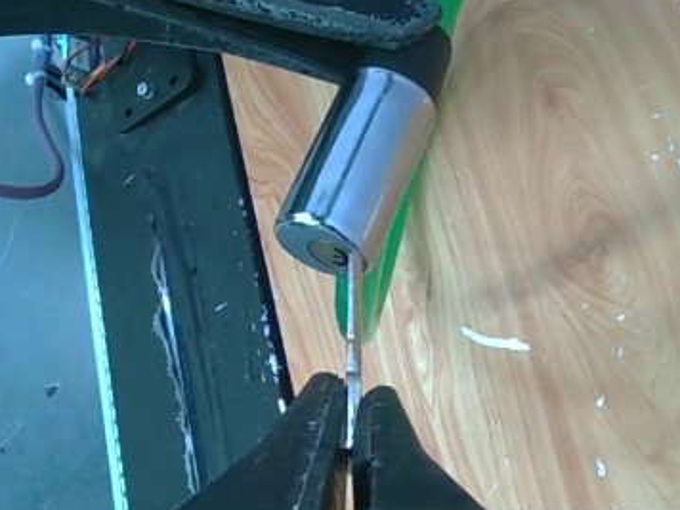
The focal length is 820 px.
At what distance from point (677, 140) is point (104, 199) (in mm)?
351

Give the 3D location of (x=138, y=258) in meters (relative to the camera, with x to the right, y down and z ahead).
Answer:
(-0.120, 0.003, 0.501)

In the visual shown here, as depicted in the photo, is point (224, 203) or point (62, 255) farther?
point (62, 255)

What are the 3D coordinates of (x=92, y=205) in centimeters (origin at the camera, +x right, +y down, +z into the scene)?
(-15.8, -3.1, 53.8)

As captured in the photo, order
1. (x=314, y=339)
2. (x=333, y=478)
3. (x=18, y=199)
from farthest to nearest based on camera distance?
(x=18, y=199) → (x=314, y=339) → (x=333, y=478)

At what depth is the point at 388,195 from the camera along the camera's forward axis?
0.550 feet

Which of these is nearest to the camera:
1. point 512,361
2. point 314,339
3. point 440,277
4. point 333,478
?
point 333,478

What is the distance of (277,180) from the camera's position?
45.3cm

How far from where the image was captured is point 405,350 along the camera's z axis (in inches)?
15.02

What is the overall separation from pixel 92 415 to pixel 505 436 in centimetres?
26.4

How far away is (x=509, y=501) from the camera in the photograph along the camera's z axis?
33.5 centimetres

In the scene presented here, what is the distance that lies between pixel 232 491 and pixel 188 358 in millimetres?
374

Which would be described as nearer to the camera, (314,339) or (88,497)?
(314,339)

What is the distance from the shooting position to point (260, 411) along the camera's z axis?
422mm

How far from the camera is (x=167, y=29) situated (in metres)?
0.18

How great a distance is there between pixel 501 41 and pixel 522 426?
0.597 feet

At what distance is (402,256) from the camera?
0.40 meters

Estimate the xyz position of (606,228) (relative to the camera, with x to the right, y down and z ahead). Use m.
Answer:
(0.112, -0.011, 0.339)

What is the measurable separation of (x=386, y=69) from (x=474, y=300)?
20.6 centimetres

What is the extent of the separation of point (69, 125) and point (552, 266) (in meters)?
0.37

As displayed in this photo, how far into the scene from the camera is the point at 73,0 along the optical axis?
180 mm

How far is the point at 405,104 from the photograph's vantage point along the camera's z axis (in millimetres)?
173

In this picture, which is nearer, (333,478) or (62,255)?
(333,478)
